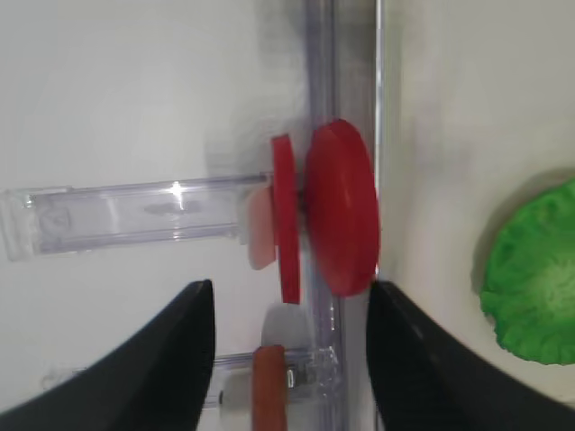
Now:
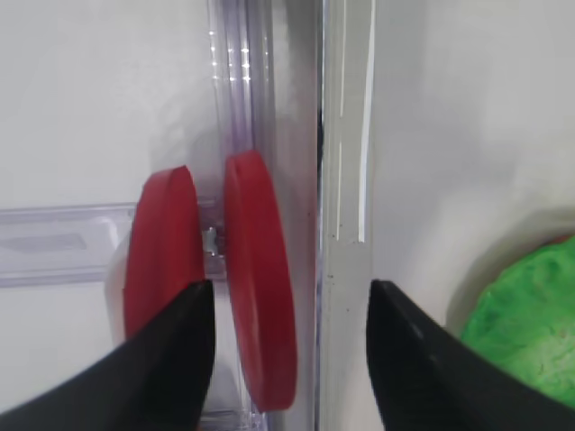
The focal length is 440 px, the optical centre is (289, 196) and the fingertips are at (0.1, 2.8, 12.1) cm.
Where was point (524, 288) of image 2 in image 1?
[532, 225]
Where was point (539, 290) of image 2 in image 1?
[543, 226]
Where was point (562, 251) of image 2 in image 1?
[559, 193]
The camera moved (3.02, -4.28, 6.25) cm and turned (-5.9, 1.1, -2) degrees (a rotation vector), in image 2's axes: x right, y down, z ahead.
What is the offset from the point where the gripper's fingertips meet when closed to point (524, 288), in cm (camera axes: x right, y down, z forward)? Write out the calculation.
Match in image 1: (532, 225)
Lens distortion: small
Without the rotation = (532, 225) rotated by (5.9, -1.1, 2) degrees = (520, 188)
Parallax in y = 188 - 288 = -100 px
Pixels from centre = 188 - 196 = -8 px
Depth = (focal length * move down - pixels from centre * move ahead) / parallax = (440 * (-4.28) - (-8) * 6.25) / (-100) = (-1883.2 - (-50)) / (-100) = -1833.2 / (-100) = 18.3 cm
Right of the camera = (x - centre x) * depth / focal length = (524 - 289) * 18.3 / 440 = 9.8 cm
Down from the camera = (y - centre y) * depth / focal length = (288 - 196) * 18.3 / 440 = 3.8 cm
From the fingertips = (right, down, depth) - fingertips = (9.8, 3.8, 18.3) - (0.1, 2.8, 12.1) = (9.7, 1.0, 6.2) cm
Would closing now pinch that exact spot? no
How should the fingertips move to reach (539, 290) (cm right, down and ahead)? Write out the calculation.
Match in image 1: (543, 226)
Lens distortion: small
Without the rotation = (543, 226) rotated by (5.9, -1.1, 2) degrees = (531, 189)
Parallax in y = 189 - 290 = -101 px
Pixels from centre = 189 - 196 = -7 px
Depth = (focal length * move down - pixels from centre * move ahead) / parallax = (440 * (-4.28) - (-7) * 6.25) / (-101) = (-1883.2 - (-43.75)) / (-101) = -1839.45 / (-101) = 18.2 cm
Right of the camera = (x - centre x) * depth / focal length = (539 - 289) * 18.2 / 440 = 10.3 cm
Down from the camera = (y - centre y) * depth / focal length = (290 - 196) * 18.2 / 440 = 3.9 cm
From the fingertips = (right, down, depth) - fingertips = (10.3, 3.9, 18.2) - (0.1, 2.8, 12.1) = (10.2, 1.1, 6.1) cm
Would closing now pinch that exact spot? no
